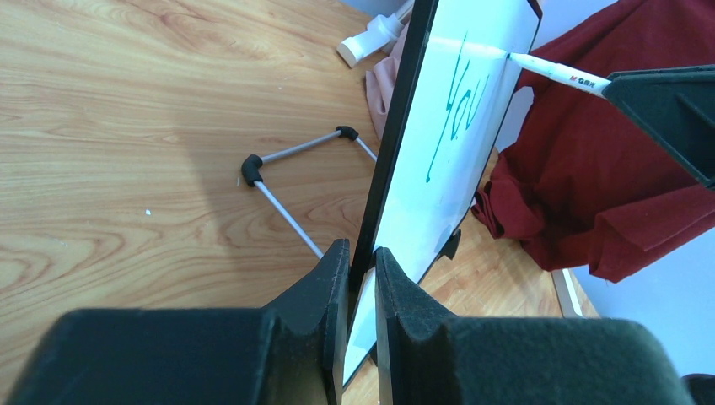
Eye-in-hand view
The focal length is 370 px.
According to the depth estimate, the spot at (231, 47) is 307 millimeters from the camera.
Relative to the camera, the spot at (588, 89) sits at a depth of 227 millimeters.
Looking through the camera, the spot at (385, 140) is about 116 millimeters away.
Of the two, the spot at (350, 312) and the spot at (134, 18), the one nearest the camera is the spot at (350, 312).
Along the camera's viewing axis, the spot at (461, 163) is 237 millimeters out.
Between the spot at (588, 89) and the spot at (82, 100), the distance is 295 millimeters.
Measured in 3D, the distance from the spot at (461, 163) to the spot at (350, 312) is 139 millimeters.
